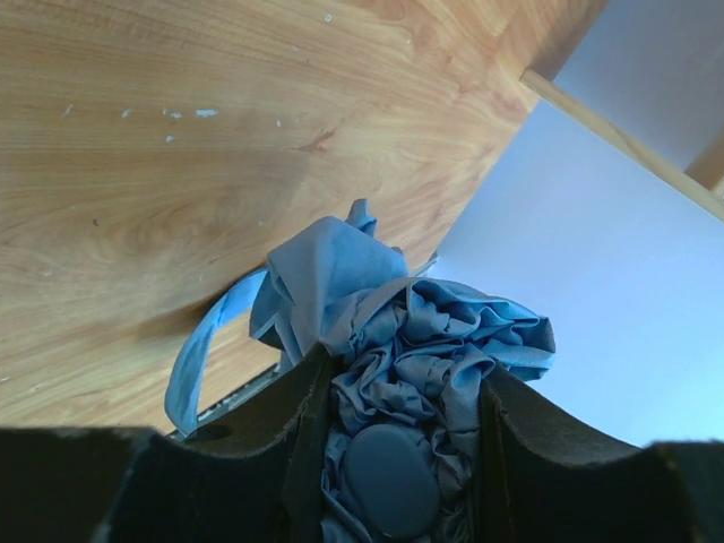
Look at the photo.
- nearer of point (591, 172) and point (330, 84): point (330, 84)
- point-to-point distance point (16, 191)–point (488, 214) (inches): 27.2
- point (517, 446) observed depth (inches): 2.7
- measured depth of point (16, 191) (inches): 4.6
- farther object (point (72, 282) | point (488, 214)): point (488, 214)
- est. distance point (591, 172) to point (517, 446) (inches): 27.1
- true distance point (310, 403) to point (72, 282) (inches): 4.0
